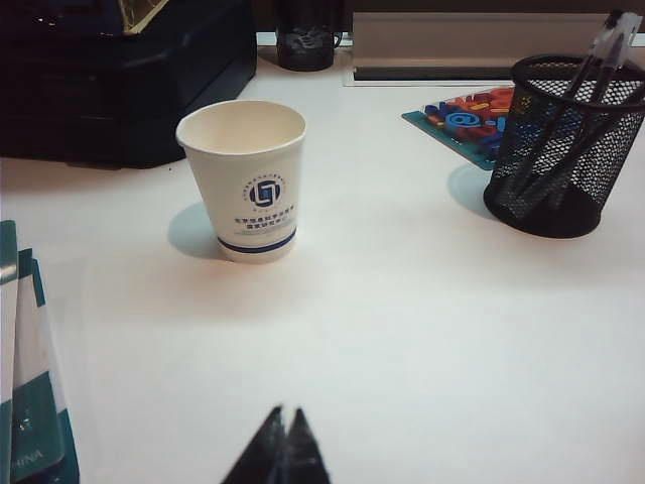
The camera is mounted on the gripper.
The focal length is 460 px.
The arm's lateral step to align the jaws with the pen container located at (565, 146) is 15.1cm to the right.
The left/right gap between the gripper fingers and the cup located at (229, 168) measures 4.7cm to the left.
Only counting the approach direction, the cup located at (229, 168) is forward of the fingertip plane by 17.0cm.
The depth of the pen container located at (565, 146) is 28.2cm.
